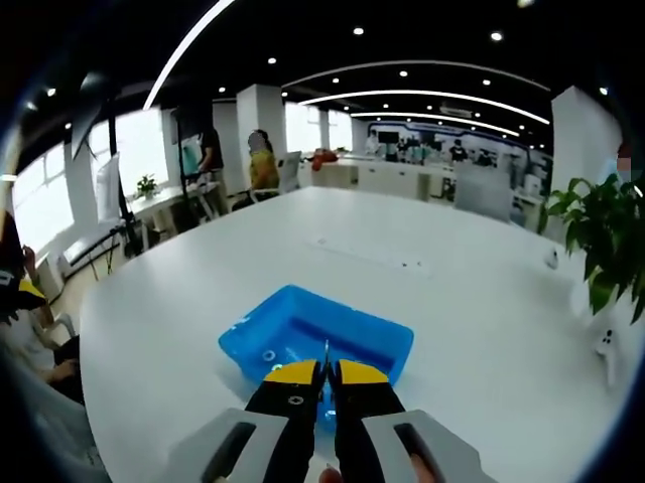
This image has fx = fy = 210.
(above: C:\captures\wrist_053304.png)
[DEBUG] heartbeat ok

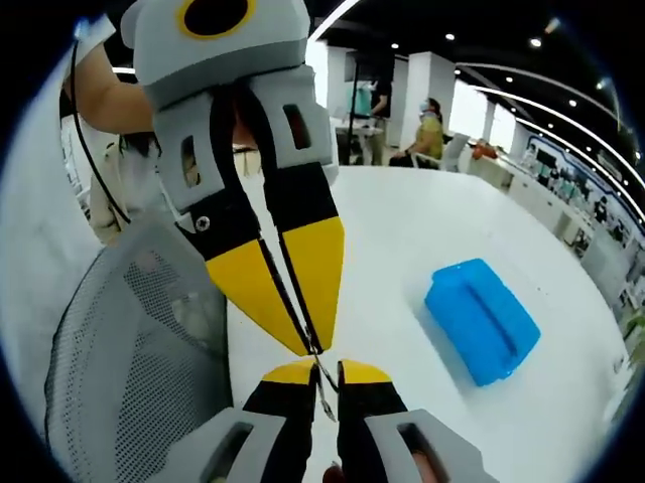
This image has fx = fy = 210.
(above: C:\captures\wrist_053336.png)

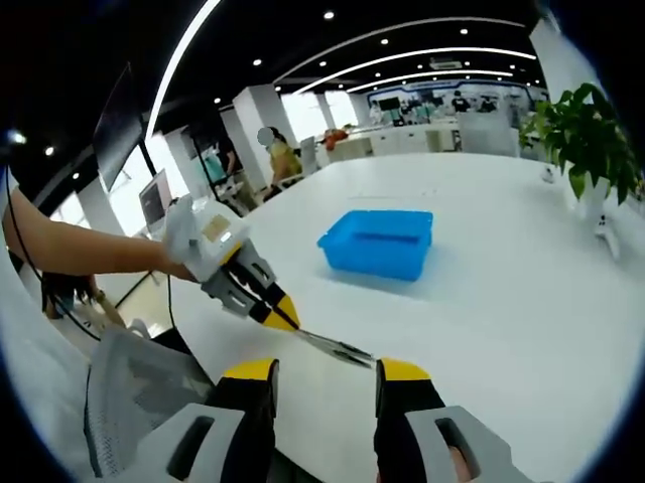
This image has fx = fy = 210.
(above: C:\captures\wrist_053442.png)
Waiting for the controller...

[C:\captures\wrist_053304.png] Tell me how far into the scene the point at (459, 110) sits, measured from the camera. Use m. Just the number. 3.37
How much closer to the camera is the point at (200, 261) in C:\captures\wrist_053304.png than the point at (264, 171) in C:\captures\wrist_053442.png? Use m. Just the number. 3.81
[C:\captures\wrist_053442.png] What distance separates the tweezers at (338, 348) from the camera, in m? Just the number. 0.23
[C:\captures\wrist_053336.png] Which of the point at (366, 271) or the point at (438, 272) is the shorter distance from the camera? point at (438, 272)
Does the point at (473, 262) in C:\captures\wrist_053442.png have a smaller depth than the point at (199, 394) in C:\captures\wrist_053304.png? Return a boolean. False
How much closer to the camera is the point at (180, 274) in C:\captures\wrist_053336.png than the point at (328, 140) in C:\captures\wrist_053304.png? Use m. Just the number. 5.14
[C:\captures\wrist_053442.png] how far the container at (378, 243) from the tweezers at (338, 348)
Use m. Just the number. 0.21
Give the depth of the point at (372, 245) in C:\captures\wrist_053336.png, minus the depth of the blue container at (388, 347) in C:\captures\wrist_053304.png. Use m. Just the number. 0.16
